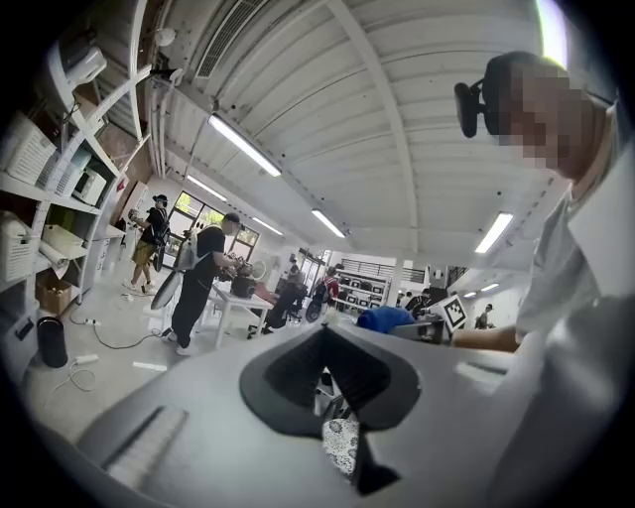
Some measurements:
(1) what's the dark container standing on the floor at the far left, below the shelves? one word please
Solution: bin
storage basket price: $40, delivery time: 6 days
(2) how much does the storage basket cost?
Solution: $40
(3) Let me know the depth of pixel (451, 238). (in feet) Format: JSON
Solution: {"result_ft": 8.3}
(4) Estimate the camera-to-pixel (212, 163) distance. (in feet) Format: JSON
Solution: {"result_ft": 8.4}
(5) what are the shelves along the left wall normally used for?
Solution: storing things
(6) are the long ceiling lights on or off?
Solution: they're on
